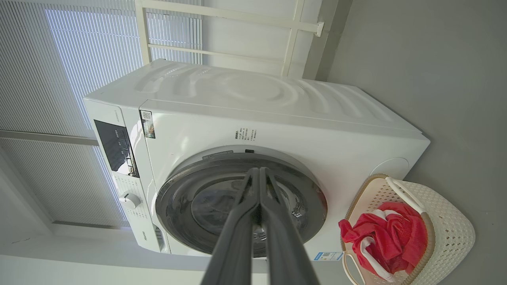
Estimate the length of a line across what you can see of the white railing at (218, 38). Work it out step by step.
True size ~ 84.4 cm
Edge pixels: (140, 38), (295, 38)
Size in pixels = 295 - 140 = 155 px
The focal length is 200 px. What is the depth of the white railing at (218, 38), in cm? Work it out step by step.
Depth = focal length * true size / size in pixels = 200 * 84.4 / 155 = 108.9 cm
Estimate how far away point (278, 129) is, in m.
0.428
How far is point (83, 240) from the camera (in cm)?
181.2
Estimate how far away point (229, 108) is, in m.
0.462
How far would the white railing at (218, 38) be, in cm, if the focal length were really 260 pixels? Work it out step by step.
Depth = focal length * true size / size in pixels = 260 * 84.4 / 155 = 141.6 cm
